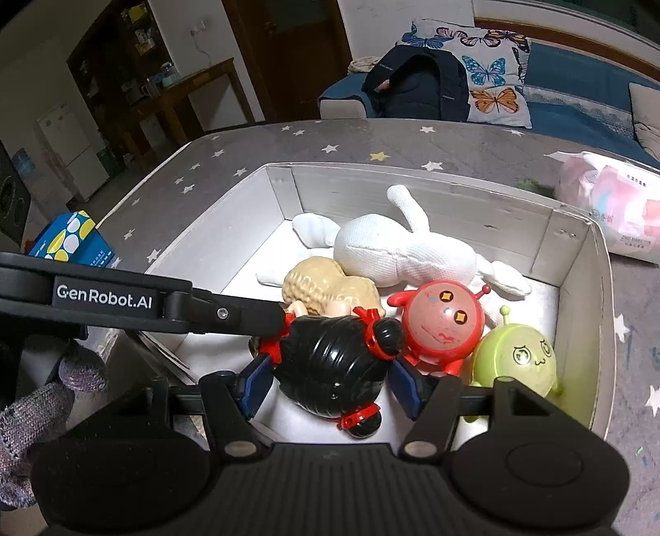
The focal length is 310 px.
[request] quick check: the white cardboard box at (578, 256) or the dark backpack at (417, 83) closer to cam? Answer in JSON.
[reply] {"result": "white cardboard box"}
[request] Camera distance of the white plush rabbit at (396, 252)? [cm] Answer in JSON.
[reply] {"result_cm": 19.1}
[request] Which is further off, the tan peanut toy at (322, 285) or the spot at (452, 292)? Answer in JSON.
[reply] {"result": "tan peanut toy at (322, 285)"}
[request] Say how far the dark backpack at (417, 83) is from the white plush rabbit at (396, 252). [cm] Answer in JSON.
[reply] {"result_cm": 111.2}
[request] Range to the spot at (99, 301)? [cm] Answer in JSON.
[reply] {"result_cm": 7.7}
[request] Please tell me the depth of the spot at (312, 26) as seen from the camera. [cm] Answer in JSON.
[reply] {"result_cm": 157.2}
